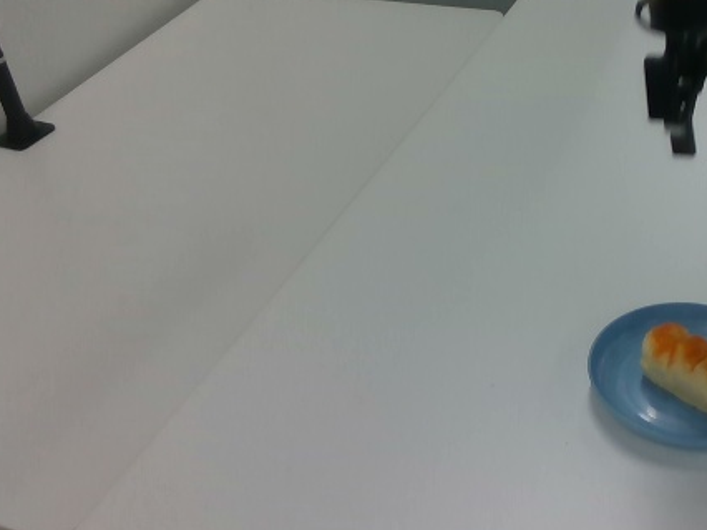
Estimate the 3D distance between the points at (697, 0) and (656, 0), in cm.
3.7
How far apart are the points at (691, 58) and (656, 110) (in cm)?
5.3
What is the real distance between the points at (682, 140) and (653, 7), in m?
0.119
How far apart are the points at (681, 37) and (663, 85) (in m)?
0.045
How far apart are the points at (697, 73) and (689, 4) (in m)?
0.064
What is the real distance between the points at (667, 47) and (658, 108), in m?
0.053
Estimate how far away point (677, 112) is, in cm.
87.2
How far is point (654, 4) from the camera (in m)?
0.870
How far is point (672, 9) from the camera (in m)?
0.857
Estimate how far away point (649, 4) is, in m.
0.880
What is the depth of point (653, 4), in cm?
87.1
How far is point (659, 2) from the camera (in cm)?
86.2
